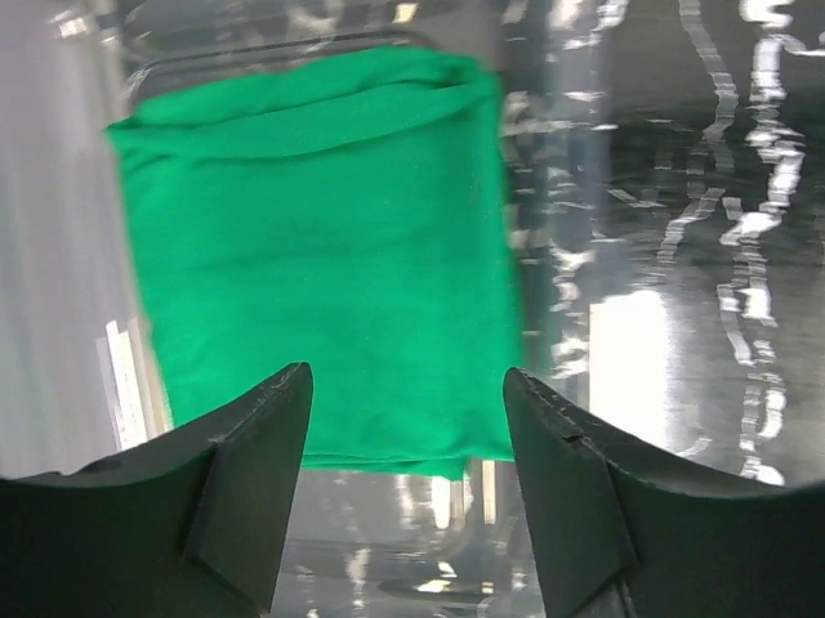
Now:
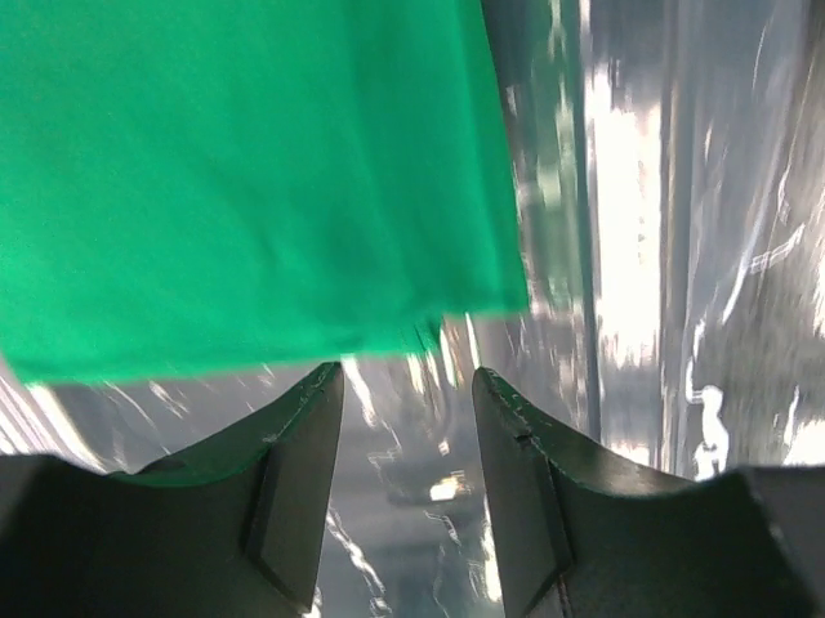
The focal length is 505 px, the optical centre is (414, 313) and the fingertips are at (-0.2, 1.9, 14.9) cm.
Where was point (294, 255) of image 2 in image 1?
[384, 399]
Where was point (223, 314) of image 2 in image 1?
[330, 431]
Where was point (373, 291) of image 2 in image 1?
[431, 433]
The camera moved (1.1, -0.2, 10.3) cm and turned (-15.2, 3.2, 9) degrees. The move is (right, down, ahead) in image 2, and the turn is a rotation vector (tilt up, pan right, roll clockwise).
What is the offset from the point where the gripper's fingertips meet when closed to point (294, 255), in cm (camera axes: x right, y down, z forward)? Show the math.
Same point in image 1: (384, 399)
Lens distortion: small
Without the rotation = (384, 399) rotated by (15.2, -3.2, -9) degrees = (359, 270)
Disparity in x = 359 - 294 = 65 px
Pixels from centre = 359 - 414 = -55 px
Depth = (focal length * move right - pixels from centre * move ahead) / disparity = (505 * 1.1 - (-55) * 10.3) / 65 = (555.5 - (-566.5)) / 65 = 1122 / 65 = 17.3 cm
Right of the camera = (x - centre x) * depth / focal length = (294 - 414) * 17.3 / 505 = -4.1 cm
Down from the camera = (y - centre y) * depth / focal length = (255 - 313) * 17.3 / 505 = -2.0 cm
From the fingertips = (right, down, depth) - fingertips = (-4.1, -2.0, 17.3) - (-0.2, 1.9, 14.9) = (-3.9, -3.9, 2.4) cm
Between the fingers? no
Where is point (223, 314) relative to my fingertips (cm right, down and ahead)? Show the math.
Same point in image 1: (330, 431)
Lens distortion: small
Without the rotation = (330, 431) rotated by (15.2, -3.2, -9) degrees = (312, 310)
Disparity in x = 312 - 223 = 89 px
Pixels from centre = 312 - 414 = -102 px
Depth = (focal length * move right - pixels from centre * move ahead) / disparity = (505 * 1.1 - (-102) * 10.3) / 89 = (555.5 - (-1050.6)) / 89 = 1606.1 / 89 = 18.0 cm
Right of the camera = (x - centre x) * depth / focal length = (223 - 414) * 18.0 / 505 = -6.8 cm
Down from the camera = (y - centre y) * depth / focal length = (314 - 313) * 18.0 / 505 = 0.0 cm
From the fingertips = (right, down, depth) - fingertips = (-6.8, 0.0, 18.0) - (-0.2, 1.9, 14.9) = (-6.6, -1.9, 3.1) cm
Between the fingers? no
